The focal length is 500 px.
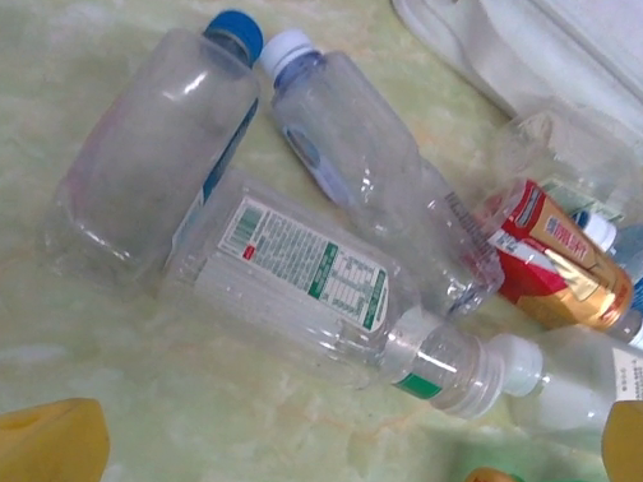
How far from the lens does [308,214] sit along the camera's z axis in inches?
8.49

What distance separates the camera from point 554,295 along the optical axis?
0.276 meters

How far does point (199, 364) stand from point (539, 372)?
0.551ft

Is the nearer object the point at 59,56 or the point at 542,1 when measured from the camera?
the point at 59,56

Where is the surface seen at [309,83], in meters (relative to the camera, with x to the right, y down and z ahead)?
(-0.006, -0.083, 0.265)

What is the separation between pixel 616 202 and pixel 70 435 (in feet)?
1.130

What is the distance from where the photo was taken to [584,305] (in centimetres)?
27.6

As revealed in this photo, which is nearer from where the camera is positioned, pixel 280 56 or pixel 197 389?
pixel 197 389

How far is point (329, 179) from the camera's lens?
0.885ft

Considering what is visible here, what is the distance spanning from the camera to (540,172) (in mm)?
313

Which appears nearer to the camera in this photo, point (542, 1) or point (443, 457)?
point (443, 457)

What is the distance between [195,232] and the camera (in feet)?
0.635

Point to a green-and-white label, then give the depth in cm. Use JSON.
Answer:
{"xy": [310, 282], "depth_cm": 20.1}

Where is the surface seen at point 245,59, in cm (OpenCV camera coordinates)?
(-4.0, -9.7, 26.7)

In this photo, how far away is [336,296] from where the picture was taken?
0.665 ft

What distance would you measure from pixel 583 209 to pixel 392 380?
0.197 m

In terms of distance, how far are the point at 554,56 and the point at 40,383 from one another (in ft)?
1.165

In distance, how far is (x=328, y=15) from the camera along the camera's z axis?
0.359 m
